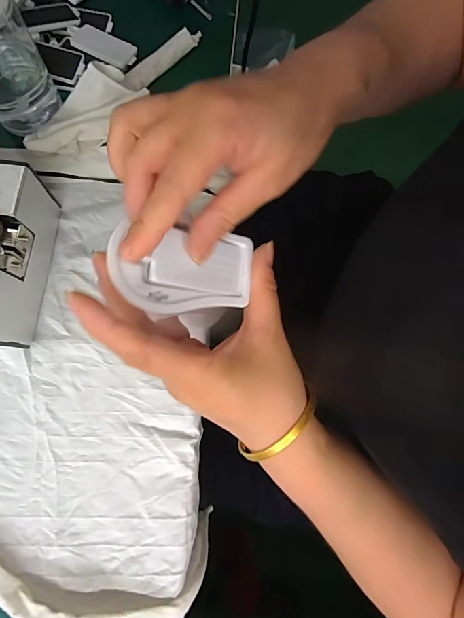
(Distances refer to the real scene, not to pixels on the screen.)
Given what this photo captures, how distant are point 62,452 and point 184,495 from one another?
3.94 inches

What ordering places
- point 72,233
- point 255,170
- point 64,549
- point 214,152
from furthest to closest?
1. point 72,233
2. point 64,549
3. point 255,170
4. point 214,152

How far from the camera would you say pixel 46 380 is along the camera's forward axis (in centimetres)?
29.9

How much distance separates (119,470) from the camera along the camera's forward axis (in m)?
0.30

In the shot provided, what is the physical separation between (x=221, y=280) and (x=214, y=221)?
42mm

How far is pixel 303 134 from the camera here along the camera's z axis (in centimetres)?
18.8

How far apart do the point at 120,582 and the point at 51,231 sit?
0.909 ft

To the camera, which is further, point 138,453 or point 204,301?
point 138,453

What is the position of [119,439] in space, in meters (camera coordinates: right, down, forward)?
(-0.091, 0.101, 0.302)

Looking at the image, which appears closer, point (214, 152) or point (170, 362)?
point (214, 152)

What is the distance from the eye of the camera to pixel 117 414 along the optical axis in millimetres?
305

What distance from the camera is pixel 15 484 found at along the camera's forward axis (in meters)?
0.29

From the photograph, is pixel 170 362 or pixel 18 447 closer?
pixel 170 362

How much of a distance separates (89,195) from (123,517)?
0.872ft

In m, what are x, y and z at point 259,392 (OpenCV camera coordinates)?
(0.014, 0.046, 0.223)

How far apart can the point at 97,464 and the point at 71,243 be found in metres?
0.18

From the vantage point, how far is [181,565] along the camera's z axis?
29.9 cm

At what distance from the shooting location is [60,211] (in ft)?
1.04

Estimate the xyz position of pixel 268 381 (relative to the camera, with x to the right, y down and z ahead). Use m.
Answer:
(0.019, 0.040, 0.226)

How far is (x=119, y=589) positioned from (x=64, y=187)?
322mm

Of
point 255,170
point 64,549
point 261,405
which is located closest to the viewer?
point 255,170

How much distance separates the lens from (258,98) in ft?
0.57

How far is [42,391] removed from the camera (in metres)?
0.30
